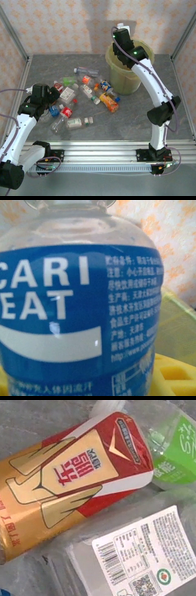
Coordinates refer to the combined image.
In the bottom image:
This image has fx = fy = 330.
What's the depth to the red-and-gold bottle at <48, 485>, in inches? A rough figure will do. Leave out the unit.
8
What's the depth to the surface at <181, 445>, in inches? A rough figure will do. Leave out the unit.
11
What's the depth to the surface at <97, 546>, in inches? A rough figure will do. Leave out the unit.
9
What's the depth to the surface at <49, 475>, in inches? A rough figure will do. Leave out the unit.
9
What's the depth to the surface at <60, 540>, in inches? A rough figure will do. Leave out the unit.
9
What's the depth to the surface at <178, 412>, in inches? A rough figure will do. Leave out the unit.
12
